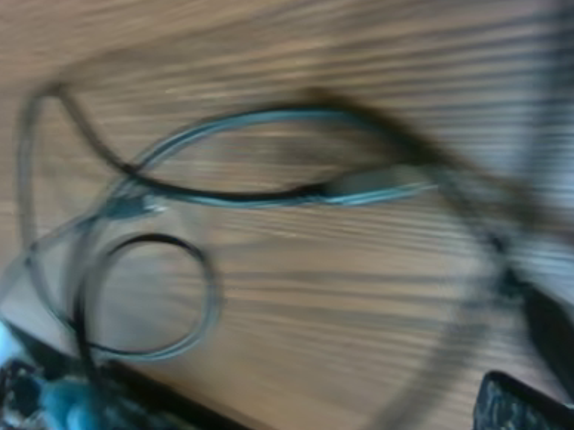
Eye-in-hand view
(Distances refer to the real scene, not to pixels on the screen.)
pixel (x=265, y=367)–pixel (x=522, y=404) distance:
220 millimetres
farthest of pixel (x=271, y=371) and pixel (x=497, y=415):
pixel (x=271, y=371)
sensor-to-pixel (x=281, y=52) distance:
153 millimetres
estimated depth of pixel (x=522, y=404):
83 millimetres
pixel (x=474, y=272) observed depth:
162 millimetres
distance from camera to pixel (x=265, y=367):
288 millimetres
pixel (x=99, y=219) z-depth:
301 millimetres
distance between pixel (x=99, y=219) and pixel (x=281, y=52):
198 millimetres
